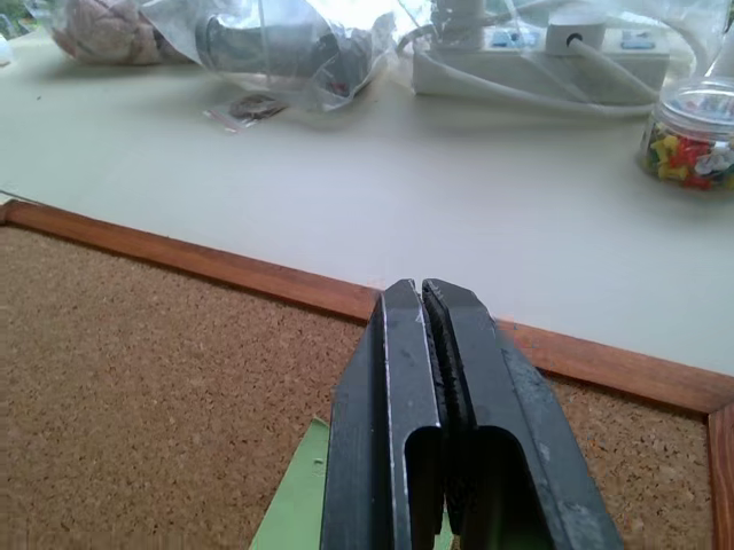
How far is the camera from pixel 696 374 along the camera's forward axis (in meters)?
0.152

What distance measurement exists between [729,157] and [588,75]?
11.0 centimetres

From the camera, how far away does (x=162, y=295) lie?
212 mm

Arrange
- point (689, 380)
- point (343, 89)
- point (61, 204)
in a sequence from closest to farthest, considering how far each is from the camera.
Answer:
point (689, 380)
point (61, 204)
point (343, 89)

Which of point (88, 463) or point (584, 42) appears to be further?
point (584, 42)

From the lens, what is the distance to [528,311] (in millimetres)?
179

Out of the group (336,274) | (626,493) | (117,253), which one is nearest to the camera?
(626,493)

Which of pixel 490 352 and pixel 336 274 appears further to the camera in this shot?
pixel 336 274

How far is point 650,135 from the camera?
239 mm

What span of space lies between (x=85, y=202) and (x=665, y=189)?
13.03 inches

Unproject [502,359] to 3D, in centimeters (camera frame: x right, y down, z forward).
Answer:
(2.1, 1.3, 6.8)

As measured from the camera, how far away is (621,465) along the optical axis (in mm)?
135

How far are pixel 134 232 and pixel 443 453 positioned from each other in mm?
236

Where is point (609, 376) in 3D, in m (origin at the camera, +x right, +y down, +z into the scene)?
(0.086, 0.036, 0.155)

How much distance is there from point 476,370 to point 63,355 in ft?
0.628

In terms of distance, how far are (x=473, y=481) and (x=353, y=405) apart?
1.9 cm

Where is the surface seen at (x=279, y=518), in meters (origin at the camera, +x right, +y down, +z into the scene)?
(-0.024, 0.073, 0.133)

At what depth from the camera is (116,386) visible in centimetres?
17.6

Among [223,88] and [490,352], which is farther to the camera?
[223,88]

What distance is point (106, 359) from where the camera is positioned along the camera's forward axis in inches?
7.34

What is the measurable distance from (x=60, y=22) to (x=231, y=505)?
518mm

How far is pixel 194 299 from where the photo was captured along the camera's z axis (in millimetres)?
207

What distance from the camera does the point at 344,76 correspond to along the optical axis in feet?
1.133
